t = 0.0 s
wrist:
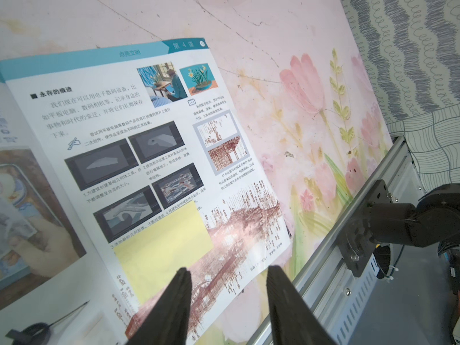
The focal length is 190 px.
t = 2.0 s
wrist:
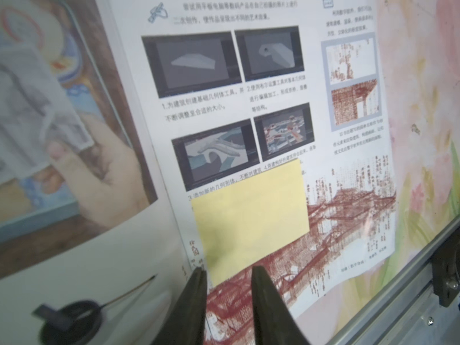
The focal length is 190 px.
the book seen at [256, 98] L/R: right
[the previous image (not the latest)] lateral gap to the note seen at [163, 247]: left: 6 cm
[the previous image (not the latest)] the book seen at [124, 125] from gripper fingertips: 15 cm
